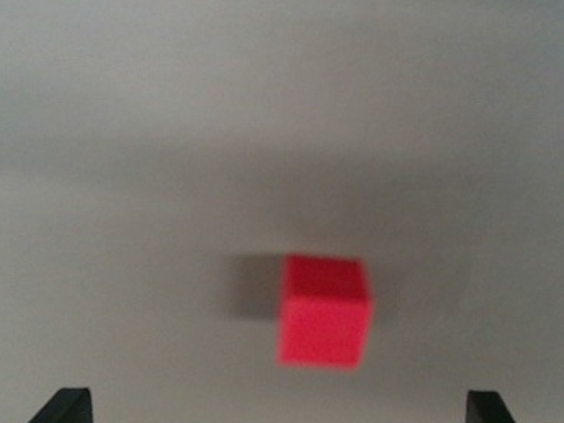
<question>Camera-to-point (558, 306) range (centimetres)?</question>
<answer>29.6 cm.</answer>
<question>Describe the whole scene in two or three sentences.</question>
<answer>A single red cube sits on a plain, pale grey surface, with soft shadows around it. Two dark gripper tips poke in at the bottom left and bottom right edges of the view. The picture is slightly blurry.</answer>
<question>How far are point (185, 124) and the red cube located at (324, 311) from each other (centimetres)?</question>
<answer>9.4 cm.</answer>
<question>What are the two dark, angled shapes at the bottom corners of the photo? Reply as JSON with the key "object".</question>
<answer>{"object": "gripper fingertips"}</answer>
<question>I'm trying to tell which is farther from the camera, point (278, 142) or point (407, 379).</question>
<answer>Point (407, 379).</answer>
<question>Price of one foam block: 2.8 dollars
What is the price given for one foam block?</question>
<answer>One foam block is priced at 2.8 dollars.</answer>
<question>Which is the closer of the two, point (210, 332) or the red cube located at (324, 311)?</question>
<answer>The red cube located at (324, 311).</answer>
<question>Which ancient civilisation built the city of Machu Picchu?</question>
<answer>The Inca</answer>
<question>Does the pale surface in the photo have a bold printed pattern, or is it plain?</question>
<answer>The surface is plain, with only soft shadows across it.</answer>
